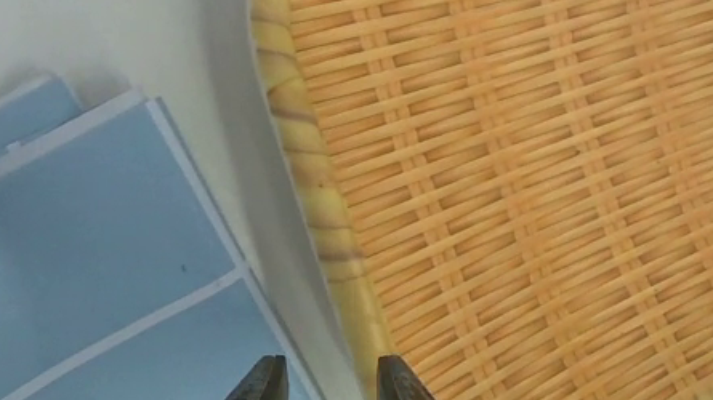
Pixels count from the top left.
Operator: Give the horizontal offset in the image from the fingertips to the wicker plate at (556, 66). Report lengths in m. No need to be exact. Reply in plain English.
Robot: For the fingers to line up with the wicker plate at (556, 66), the hand should shift 0.07 m to the right.
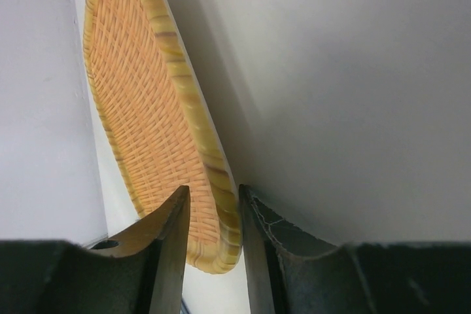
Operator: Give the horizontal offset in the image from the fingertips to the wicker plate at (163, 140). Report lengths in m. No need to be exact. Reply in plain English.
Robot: For the fingers to line up with the wicker plate at (163, 140), the hand should shift 0.04 m to the left.
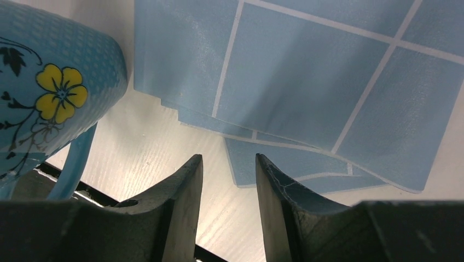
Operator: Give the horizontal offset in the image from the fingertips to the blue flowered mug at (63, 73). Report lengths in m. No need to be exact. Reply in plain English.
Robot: For the fingers to line up with the blue flowered mug at (63, 73), the hand should shift 0.07 m to the left.
